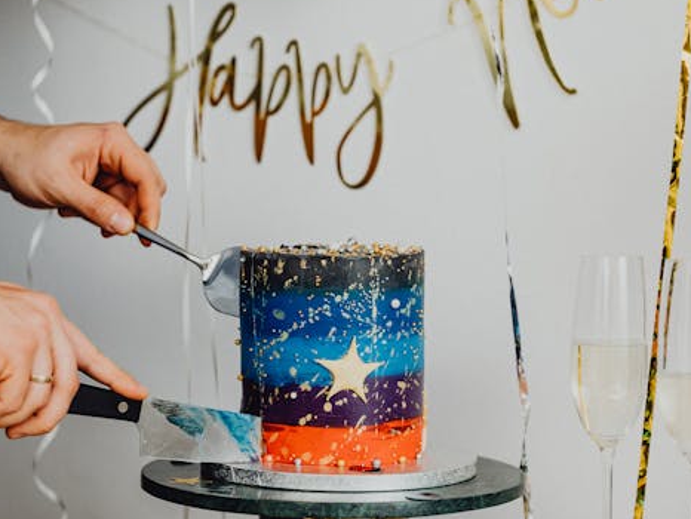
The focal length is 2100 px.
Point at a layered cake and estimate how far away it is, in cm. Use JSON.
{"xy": [335, 353], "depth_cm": 143.4}
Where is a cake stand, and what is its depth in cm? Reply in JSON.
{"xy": [329, 516], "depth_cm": 138.0}
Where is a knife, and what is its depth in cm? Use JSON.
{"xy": [171, 424], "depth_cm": 143.5}
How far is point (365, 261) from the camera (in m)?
1.432
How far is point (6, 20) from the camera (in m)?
1.960
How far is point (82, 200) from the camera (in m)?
1.578
